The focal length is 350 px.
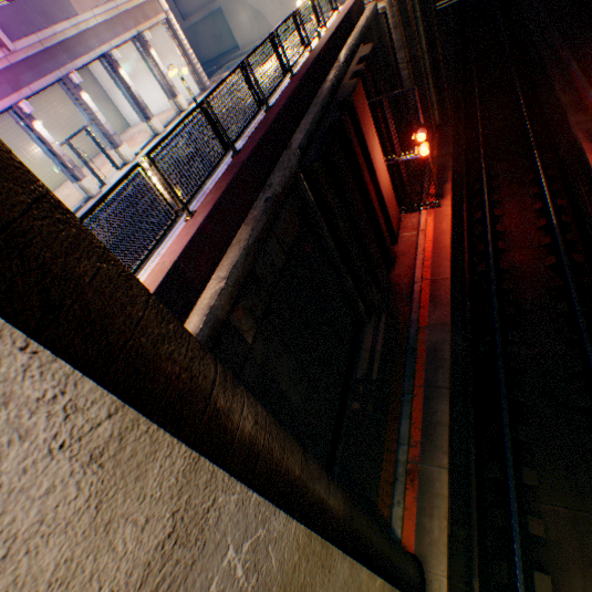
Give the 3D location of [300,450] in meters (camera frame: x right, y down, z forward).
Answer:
(0.03, 1.55, 3.69)

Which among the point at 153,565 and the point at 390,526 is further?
the point at 390,526

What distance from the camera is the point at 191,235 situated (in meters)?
5.89

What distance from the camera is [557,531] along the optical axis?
8.18m

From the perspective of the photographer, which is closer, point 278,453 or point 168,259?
point 278,453

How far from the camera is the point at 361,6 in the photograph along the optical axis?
1593 centimetres

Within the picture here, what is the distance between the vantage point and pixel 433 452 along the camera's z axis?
29.3 feet

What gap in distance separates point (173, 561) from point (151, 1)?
25037 millimetres

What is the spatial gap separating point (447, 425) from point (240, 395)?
26.1ft

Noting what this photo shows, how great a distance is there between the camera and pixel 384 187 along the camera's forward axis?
43.3 ft

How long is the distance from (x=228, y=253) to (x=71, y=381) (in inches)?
210

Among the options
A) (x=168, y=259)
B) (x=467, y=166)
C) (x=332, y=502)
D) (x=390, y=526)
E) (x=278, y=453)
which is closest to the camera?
(x=278, y=453)

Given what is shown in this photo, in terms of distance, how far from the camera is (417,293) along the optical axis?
12.2m

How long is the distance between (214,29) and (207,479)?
4069cm

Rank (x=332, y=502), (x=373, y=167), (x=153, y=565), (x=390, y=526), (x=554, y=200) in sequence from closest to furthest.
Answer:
(x=153, y=565) < (x=332, y=502) < (x=390, y=526) < (x=373, y=167) < (x=554, y=200)

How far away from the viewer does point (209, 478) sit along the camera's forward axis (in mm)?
1930

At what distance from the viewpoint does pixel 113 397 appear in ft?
4.78

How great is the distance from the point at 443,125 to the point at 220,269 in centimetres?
1782

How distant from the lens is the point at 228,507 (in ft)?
6.73

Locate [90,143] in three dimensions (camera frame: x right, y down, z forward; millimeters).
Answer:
(-13773, -10228, 22387)

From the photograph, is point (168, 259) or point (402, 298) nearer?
point (168, 259)

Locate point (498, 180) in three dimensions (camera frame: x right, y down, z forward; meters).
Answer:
(9.04, -5.22, 16.09)

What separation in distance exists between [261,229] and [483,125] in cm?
1842
